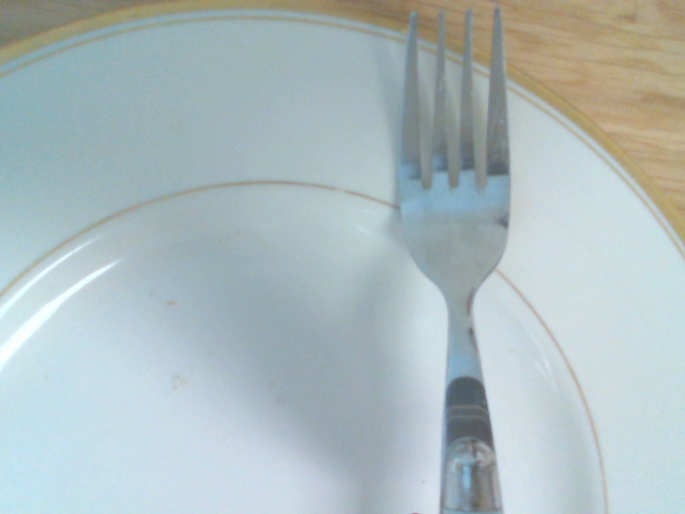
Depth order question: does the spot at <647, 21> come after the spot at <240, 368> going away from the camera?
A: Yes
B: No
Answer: A
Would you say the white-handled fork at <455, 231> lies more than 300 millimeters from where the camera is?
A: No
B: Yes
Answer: A
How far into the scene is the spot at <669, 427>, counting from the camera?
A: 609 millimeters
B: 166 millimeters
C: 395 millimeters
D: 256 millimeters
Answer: B
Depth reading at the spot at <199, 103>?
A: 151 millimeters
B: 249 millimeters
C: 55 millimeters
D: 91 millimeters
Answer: A
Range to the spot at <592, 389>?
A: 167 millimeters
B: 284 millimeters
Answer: A
